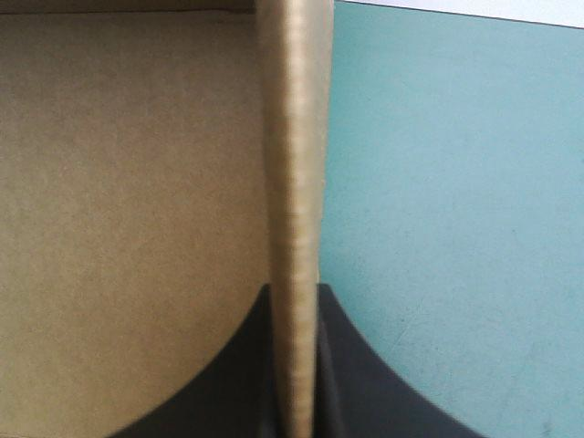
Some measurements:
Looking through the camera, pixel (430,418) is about 6cm away.
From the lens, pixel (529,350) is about 34cm away.
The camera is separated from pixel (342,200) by 41cm.
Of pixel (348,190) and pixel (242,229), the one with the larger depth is pixel (348,190).
